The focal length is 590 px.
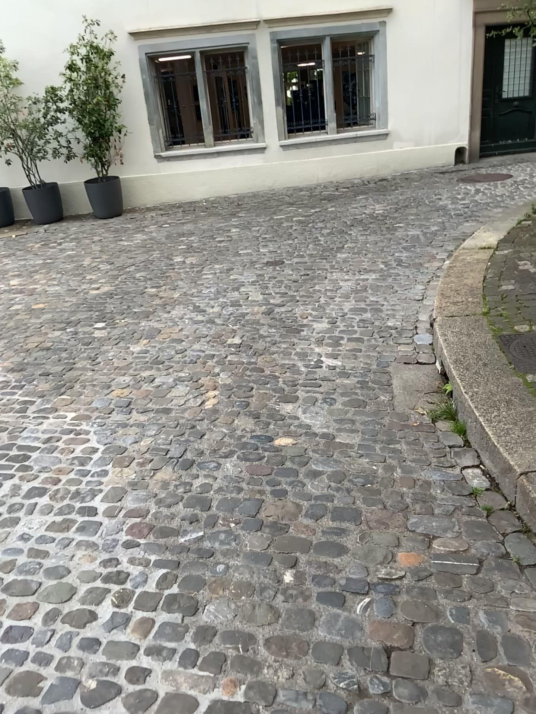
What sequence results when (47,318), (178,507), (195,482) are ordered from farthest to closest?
1. (47,318)
2. (195,482)
3. (178,507)

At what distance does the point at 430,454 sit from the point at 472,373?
1.68ft

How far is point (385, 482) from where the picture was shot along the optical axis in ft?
8.12

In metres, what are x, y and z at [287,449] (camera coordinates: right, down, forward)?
(0.10, 0.47, 2.77)

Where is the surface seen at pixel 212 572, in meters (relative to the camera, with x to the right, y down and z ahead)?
(-0.19, 0.77, 2.06)

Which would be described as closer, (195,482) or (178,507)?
(178,507)

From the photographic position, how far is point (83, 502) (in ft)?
8.22

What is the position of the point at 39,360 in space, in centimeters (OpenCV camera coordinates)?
(-156, 7, 408)

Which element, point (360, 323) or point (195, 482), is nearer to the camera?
point (195, 482)

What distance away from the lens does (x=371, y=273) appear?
4.87 metres

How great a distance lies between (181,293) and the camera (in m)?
4.97

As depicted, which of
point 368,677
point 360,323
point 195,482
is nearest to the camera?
point 368,677

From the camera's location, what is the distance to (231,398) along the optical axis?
325 cm

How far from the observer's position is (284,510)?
235 cm

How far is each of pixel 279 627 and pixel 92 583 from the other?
70cm

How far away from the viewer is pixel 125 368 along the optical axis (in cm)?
376

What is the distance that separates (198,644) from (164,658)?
103 mm

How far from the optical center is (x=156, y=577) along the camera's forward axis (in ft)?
6.75

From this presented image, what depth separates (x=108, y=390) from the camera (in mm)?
3494

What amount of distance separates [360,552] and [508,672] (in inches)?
23.3

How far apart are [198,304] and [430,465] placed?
8.46 feet

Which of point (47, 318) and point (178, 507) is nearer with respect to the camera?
point (178, 507)

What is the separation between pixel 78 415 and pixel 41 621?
1.45 meters
